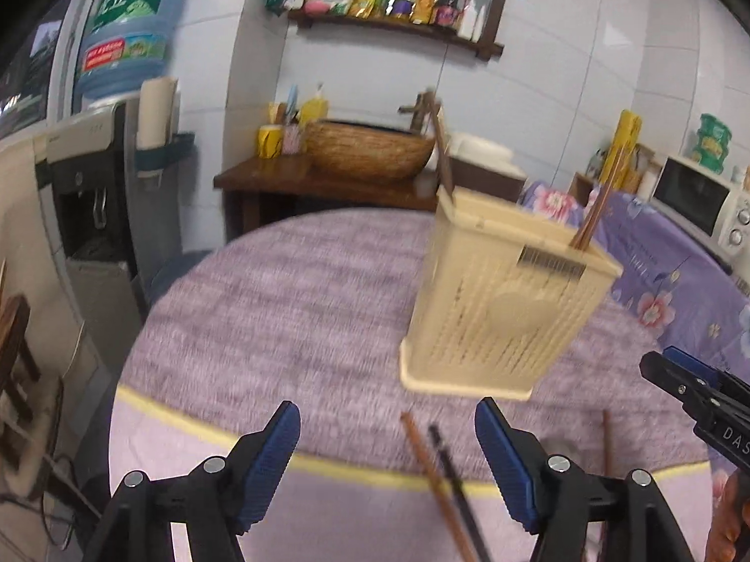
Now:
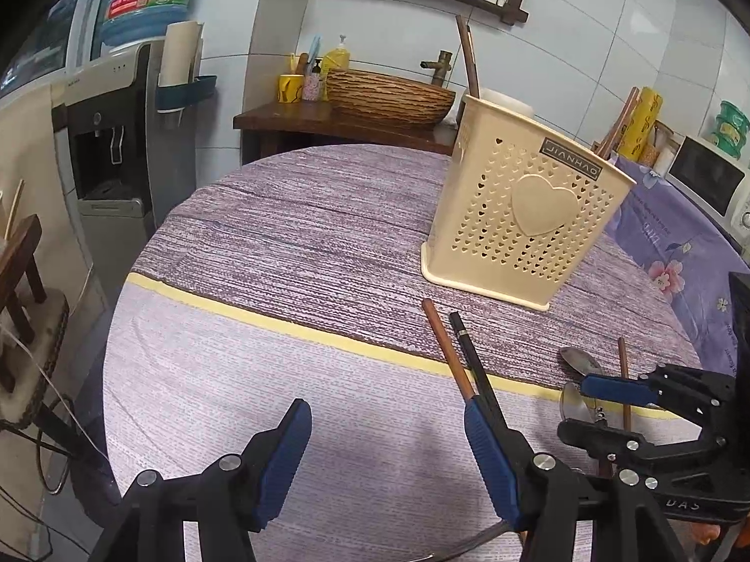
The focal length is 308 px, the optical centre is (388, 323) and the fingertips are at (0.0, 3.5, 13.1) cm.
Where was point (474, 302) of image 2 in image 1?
[453, 405]
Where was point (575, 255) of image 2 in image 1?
[557, 346]
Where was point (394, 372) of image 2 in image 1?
[375, 491]
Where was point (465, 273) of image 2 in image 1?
[445, 376]
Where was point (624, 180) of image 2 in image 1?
[607, 274]
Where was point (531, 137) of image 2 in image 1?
[508, 251]
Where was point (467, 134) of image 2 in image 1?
[439, 248]
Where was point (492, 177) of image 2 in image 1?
[468, 290]
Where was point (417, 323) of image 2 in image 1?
[397, 439]
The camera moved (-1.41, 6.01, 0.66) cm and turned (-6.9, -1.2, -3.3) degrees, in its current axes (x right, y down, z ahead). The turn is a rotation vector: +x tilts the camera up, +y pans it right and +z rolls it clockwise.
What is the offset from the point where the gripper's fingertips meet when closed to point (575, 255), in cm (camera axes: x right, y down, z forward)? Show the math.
Match in image 1: (557, 346)
Lens distortion: too large to triangulate
Depth by eye ≈ 22.3 cm
Right of the camera ≈ 15.9 cm
Down from the camera ≈ -5.8 cm
Offset = (right, down, depth) − fingertips = (15.9, -5.8, 22.3) − (0.0, 3.5, 13.1) = (15.9, -9.3, 9.2) cm
Between the fingers? no
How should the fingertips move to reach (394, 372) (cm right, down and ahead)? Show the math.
Match in image 1: (375, 491)
Lens distortion: too large to triangulate
Depth by eye ≈ 19.1 cm
Right of the camera = (x − centre x) × depth / focal length = (394 − 388) × 19.1 / 308 = 0.4 cm
Down from the camera = (y − centre y) × depth / focal length = (372 − 323) × 19.1 / 308 = 3.0 cm
Offset = (right, down, depth) − fingertips = (0.4, 3.0, 19.1) − (0.0, 3.5, 13.1) = (0.4, -0.5, 6.0) cm
Between the fingers? no
